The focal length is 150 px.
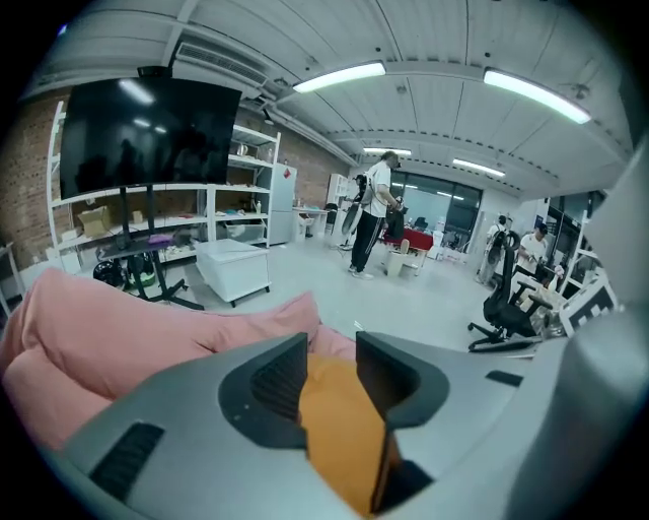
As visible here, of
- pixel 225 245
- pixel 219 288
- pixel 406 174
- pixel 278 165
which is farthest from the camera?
pixel 406 174

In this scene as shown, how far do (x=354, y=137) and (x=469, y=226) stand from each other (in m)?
4.308

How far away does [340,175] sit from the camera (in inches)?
176.69

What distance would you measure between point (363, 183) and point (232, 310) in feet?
6.481

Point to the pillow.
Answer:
(340, 432)

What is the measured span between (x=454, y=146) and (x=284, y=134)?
11.487 feet

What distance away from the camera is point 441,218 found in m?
3.861

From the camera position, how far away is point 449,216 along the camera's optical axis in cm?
405.0

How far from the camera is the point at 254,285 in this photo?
1351mm

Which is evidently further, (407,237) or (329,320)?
(407,237)

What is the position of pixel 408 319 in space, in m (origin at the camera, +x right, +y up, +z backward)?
(0.819, -0.627, -1.407)

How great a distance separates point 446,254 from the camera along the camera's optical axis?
4048mm

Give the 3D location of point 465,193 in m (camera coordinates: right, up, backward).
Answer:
(4.269, 2.006, -3.588)

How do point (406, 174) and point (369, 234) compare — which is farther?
point (406, 174)

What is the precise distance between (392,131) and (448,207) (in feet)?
9.710

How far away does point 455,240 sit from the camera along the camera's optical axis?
409.2cm

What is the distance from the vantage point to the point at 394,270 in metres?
2.361

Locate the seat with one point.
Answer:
(102, 326)

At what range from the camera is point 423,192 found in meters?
4.222
